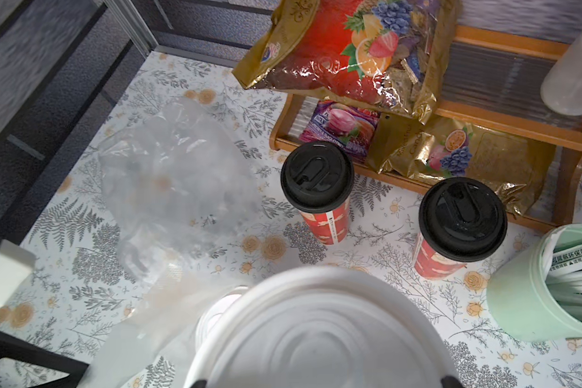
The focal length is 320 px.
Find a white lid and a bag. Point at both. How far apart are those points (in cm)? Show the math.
White lid: pixel (321, 360), depth ~ 8.8 cm
Bag: pixel (356, 42), depth ~ 38.4 cm
Gap in the image plane ~ 23.8 cm
Depth gap = 38.4 - 8.8 = 29.6 cm
Straight-line distance = sqrt(gap in the image plane**2 + depth gap**2) = sqrt(23.8**2 + 29.6**2) = 38.0 cm
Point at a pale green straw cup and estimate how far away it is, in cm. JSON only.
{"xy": [522, 305], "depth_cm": 37.1}
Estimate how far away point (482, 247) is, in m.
0.317
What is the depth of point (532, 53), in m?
0.421
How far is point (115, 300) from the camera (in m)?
0.526
